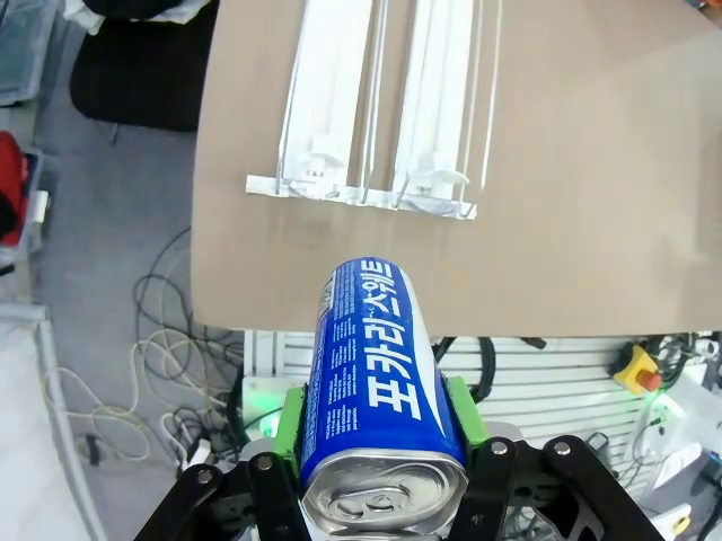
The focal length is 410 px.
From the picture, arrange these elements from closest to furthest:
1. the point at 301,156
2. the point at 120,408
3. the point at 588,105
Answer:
the point at 301,156
the point at 588,105
the point at 120,408

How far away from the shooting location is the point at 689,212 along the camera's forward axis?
0.505m

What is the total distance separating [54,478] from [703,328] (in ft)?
7.094

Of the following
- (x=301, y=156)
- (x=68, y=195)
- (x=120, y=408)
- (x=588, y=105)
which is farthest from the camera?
(x=120, y=408)

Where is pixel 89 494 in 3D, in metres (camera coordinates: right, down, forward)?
(-1.248, 0.993, 1.386)

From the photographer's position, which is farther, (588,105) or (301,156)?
(588,105)

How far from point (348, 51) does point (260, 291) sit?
273mm

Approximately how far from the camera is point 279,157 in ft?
1.313

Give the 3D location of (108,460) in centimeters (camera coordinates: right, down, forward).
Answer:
(-106.8, 77.2, 137.2)

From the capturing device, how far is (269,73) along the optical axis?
15.10 inches

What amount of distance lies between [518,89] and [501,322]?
0.284 metres

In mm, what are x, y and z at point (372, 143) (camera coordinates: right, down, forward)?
(11, -139, 413)

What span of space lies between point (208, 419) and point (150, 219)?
0.755 m

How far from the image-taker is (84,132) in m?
1.126

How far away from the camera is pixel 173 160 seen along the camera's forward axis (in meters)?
1.204

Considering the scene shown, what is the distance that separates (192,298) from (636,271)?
59.4 cm

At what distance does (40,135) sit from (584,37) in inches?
63.94

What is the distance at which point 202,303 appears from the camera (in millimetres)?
426

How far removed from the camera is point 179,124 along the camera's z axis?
2.743 ft

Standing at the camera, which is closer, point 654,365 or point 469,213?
point 469,213

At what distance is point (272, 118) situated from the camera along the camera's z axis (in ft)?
1.295

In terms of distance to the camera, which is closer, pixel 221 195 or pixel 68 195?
pixel 221 195

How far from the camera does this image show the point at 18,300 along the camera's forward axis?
3.914 ft
